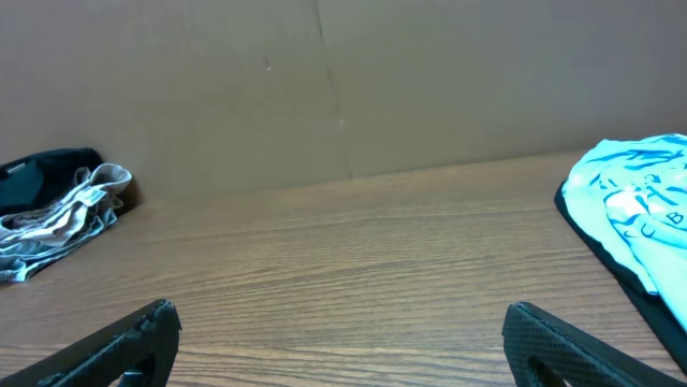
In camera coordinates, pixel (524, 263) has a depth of 35.6 cm.
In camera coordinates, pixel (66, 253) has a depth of 60.5 cm.
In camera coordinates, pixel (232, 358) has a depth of 32.6 cm.
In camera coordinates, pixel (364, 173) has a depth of 63.9 cm.
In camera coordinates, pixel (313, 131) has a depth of 61.3 cm.
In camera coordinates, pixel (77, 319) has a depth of 43.1 cm.
